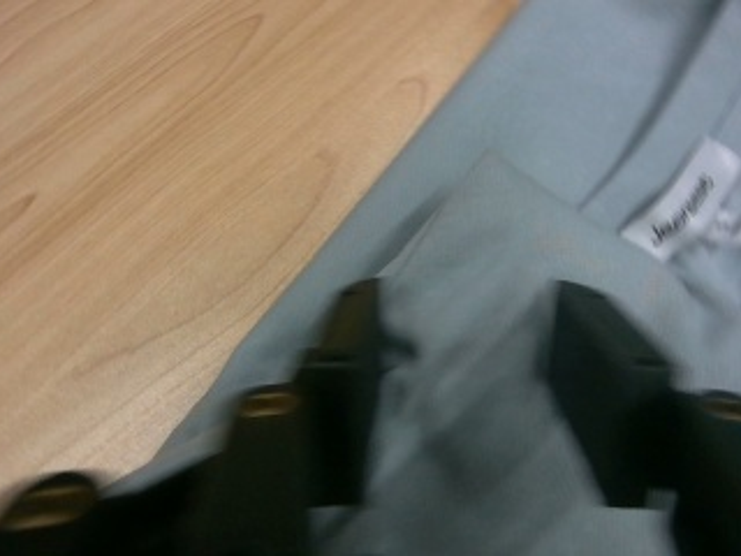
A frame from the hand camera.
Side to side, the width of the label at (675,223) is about 1.6 cm.
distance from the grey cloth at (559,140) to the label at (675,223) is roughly 4.1 cm
